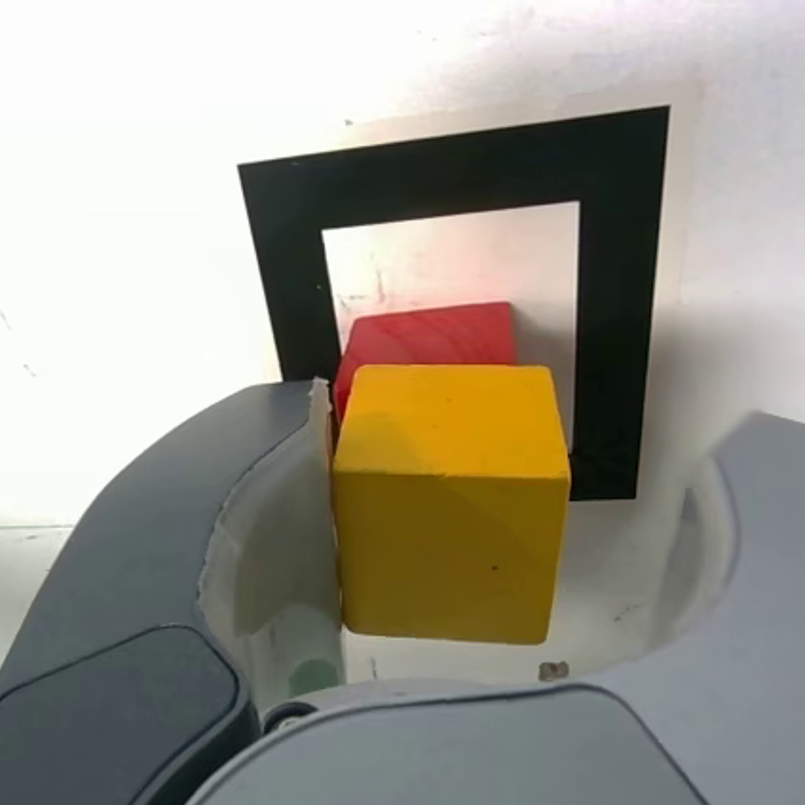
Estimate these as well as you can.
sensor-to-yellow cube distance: 121 mm
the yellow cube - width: 37 mm
